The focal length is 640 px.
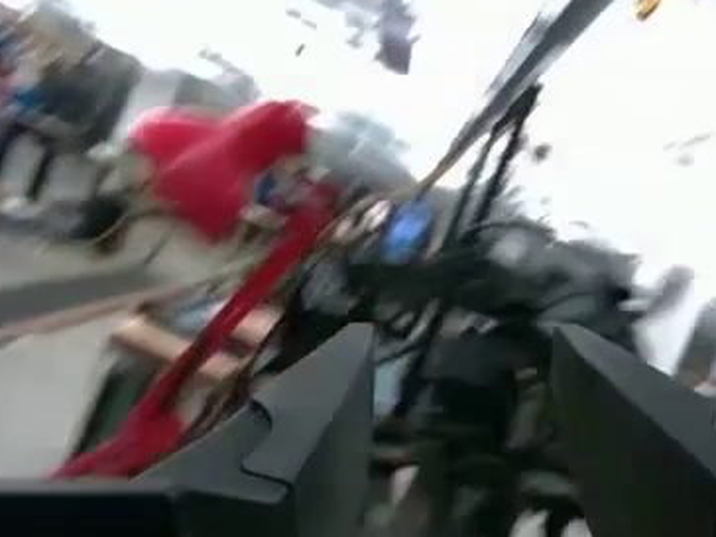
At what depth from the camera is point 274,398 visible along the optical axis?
0.254ft

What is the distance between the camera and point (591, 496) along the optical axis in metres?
0.086

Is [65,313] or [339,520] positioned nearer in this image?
[339,520]

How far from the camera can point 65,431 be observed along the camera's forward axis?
8.450 feet

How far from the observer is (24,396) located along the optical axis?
8.939ft

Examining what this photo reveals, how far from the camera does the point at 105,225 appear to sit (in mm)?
5146

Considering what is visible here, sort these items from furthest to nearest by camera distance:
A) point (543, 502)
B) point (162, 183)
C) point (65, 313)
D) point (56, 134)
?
1. point (56, 134)
2. point (65, 313)
3. point (162, 183)
4. point (543, 502)

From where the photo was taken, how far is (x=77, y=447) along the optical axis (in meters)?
2.231

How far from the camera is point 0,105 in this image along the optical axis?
477.6 centimetres

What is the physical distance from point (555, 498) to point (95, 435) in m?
2.106

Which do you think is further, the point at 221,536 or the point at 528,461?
the point at 528,461

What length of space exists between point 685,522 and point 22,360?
132.40 inches

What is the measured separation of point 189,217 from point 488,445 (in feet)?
0.958

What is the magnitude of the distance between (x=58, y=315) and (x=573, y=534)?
12.331 feet

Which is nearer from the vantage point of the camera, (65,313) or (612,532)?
(612,532)

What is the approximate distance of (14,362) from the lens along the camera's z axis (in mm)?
2982

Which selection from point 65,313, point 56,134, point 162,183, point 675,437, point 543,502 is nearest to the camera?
point 675,437

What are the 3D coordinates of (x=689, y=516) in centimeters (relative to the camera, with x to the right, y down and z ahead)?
(3.4, 2.5, 6.2)

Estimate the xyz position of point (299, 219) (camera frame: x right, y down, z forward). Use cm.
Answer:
(-4.9, -4.3, 55.8)

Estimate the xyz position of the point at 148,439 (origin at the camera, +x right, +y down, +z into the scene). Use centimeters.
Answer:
(-18.1, 14.9, 57.9)

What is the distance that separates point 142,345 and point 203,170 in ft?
4.015

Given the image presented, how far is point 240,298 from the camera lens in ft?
1.862

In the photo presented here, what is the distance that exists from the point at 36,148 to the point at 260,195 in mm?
4980
